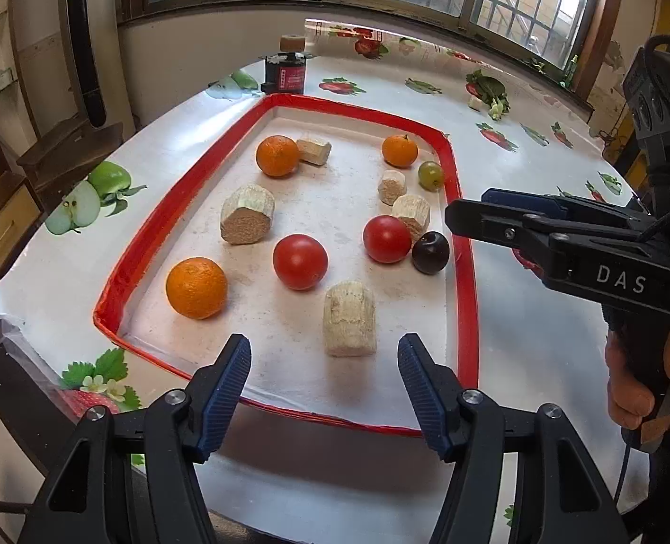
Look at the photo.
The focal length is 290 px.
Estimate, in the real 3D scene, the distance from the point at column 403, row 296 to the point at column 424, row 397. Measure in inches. 4.1 in
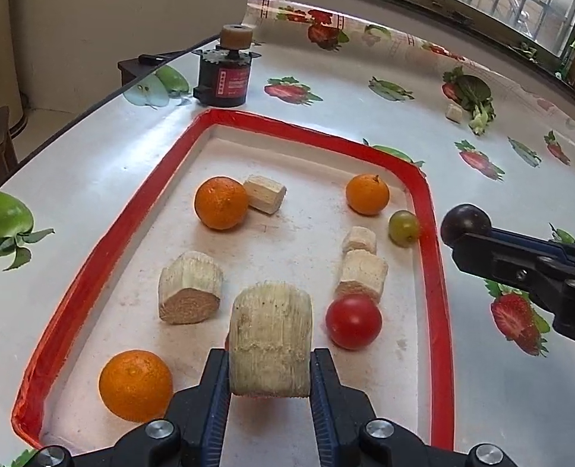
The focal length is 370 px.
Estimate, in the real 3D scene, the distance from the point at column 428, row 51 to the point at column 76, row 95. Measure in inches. 68.2 in
